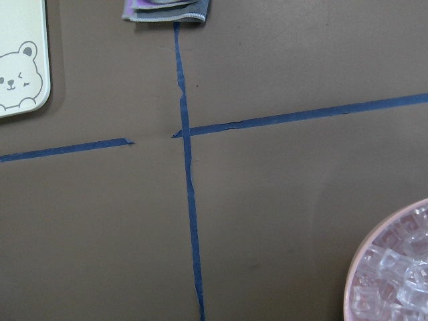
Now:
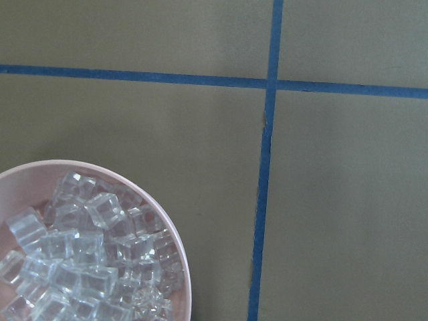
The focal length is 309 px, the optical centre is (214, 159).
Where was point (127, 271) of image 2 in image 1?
out of view
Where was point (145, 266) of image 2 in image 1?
out of view
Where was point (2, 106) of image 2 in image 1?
[281, 154]
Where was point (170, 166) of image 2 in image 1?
out of view
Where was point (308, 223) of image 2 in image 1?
out of view
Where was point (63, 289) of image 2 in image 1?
out of view
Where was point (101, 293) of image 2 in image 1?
out of view
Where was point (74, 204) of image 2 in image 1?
out of view
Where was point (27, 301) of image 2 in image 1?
out of view
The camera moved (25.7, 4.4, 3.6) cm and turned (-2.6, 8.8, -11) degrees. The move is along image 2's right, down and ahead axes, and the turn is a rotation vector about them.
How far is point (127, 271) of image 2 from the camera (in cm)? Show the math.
Match in image 1: out of view, so can't triangulate
Depth by eye ~ 26.0 cm
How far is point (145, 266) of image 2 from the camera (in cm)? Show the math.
Match in image 1: out of view, so can't triangulate
Depth by eye ~ 26.0 cm
